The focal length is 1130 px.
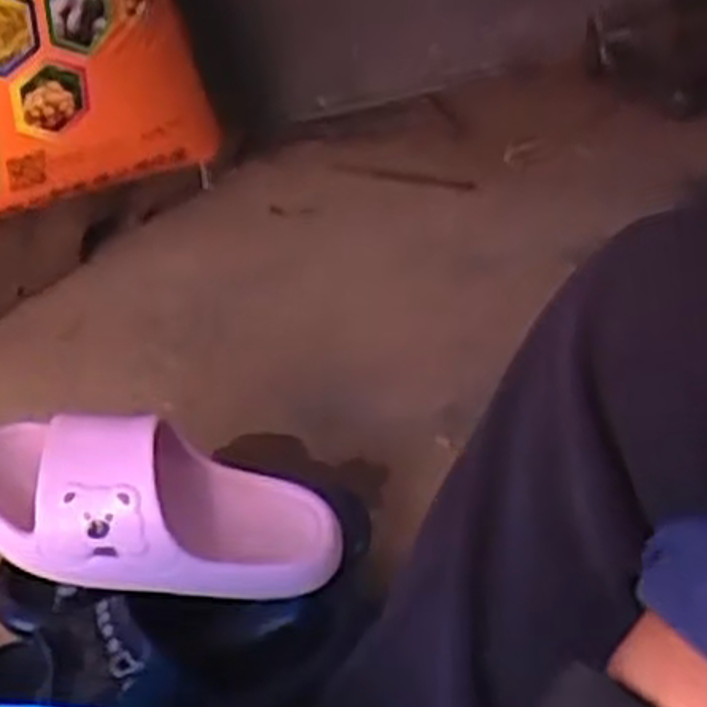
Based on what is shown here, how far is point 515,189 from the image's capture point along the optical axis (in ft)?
4.567

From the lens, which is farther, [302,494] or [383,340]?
[383,340]

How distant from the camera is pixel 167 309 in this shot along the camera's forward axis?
1141 mm

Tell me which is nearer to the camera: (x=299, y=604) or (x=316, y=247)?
(x=299, y=604)

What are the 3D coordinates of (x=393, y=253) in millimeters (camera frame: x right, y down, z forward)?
(42, -108, 1222)

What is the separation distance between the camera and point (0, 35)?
3.113 ft

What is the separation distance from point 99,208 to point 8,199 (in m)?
0.153

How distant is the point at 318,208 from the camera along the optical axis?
51.11 inches

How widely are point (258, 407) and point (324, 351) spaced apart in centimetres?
9.1

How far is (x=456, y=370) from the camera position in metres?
1.080

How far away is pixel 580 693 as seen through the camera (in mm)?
338

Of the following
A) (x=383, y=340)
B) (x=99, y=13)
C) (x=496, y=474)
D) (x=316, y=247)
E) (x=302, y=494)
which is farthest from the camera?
(x=316, y=247)

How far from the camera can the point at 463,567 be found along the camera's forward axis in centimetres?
53.3

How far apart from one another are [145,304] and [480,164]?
1.610 ft

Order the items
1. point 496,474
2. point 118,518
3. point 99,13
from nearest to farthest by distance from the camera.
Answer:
point 496,474 < point 118,518 < point 99,13

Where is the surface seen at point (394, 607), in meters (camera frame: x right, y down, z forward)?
(0.021, 0.131, 0.586)

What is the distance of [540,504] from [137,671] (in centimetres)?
33.0

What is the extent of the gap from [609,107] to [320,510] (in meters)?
1.022

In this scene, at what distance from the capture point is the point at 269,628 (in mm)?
741

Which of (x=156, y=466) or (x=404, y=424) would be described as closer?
(x=156, y=466)

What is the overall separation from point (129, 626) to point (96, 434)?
0.124 meters

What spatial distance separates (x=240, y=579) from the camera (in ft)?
2.390

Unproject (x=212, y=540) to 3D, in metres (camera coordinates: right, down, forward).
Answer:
(-0.091, 0.121, 0.727)
